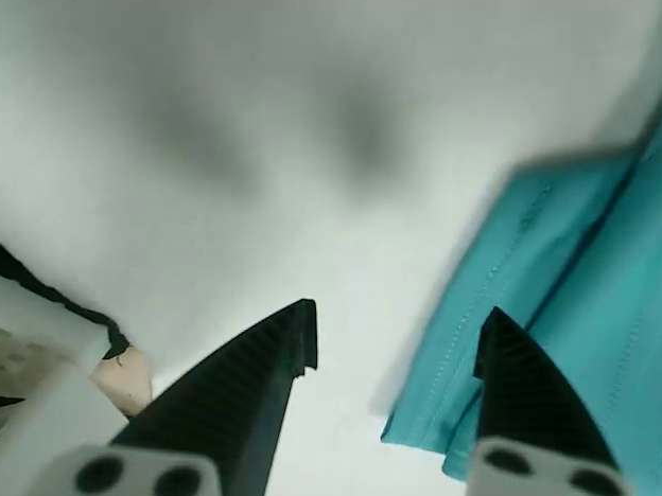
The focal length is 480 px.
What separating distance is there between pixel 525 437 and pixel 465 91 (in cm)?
8.7

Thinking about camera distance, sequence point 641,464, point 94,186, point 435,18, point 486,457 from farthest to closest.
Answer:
point 641,464, point 94,186, point 435,18, point 486,457

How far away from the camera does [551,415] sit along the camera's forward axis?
0.086 metres

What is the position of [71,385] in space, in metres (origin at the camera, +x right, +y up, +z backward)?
(-0.082, -0.044, -0.155)

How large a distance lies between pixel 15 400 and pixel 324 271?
108 mm

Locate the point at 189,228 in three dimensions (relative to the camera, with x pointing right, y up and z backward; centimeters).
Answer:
(-4.4, 0.6, -15.0)

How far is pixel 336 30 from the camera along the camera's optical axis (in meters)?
0.123

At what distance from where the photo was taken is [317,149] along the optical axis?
0.137 meters

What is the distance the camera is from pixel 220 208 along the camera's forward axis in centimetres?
14.6

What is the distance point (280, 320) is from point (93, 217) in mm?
72

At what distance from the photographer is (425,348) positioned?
0.164 meters

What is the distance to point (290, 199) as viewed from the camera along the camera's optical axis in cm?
14.4

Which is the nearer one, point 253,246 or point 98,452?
point 98,452

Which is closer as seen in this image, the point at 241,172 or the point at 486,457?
the point at 486,457

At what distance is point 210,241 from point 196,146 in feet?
0.098

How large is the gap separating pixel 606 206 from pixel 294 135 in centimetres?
9.4

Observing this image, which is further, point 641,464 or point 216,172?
point 641,464

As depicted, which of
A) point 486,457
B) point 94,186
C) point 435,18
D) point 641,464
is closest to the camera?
point 486,457

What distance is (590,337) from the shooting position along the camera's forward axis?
158 mm

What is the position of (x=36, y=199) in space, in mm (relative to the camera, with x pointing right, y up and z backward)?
(-90, 15, -149)

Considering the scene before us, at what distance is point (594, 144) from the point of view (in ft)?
0.431

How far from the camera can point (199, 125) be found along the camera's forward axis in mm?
136

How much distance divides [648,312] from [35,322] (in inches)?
7.76
